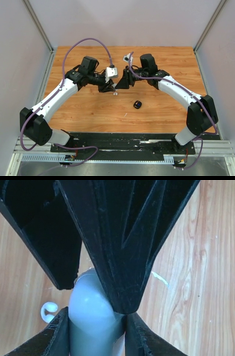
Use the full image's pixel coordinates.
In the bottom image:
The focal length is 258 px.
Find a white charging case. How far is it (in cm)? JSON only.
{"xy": [94, 347], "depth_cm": 12.5}
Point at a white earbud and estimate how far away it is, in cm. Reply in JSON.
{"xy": [49, 308], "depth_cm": 34.6}
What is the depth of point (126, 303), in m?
0.111
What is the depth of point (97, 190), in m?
0.074
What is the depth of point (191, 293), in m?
0.354
